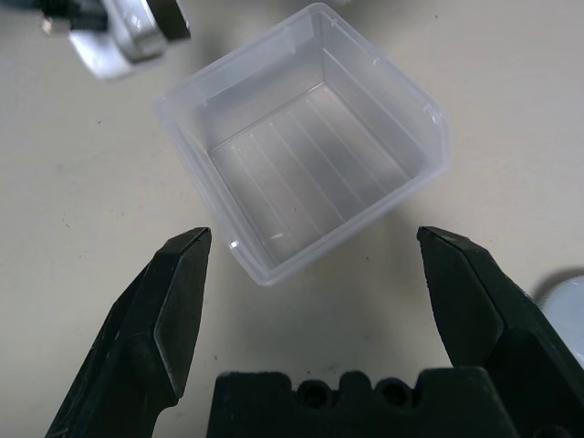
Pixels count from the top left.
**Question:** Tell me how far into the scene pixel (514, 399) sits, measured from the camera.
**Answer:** About 76 mm.

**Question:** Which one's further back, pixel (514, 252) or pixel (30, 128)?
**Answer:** Pixel (30, 128).

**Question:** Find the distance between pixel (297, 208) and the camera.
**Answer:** About 166 mm.

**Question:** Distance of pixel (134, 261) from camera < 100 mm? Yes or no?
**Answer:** No.

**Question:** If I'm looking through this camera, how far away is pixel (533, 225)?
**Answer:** About 143 mm.

